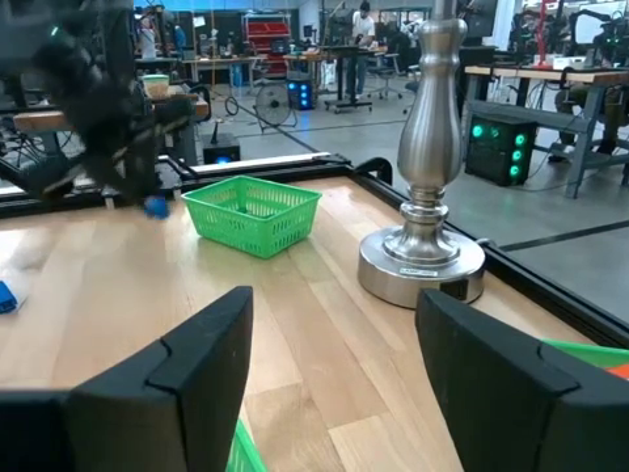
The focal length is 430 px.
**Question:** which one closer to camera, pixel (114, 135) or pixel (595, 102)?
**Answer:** pixel (114, 135)

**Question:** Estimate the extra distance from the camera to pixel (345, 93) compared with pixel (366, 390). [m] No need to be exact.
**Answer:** 4.6

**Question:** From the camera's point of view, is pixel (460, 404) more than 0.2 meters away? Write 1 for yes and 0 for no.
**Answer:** 0

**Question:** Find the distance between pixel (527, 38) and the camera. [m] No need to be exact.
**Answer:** 3.0

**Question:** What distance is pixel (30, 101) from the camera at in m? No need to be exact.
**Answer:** 1.8

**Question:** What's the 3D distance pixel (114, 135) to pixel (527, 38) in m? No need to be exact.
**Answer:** 3.4

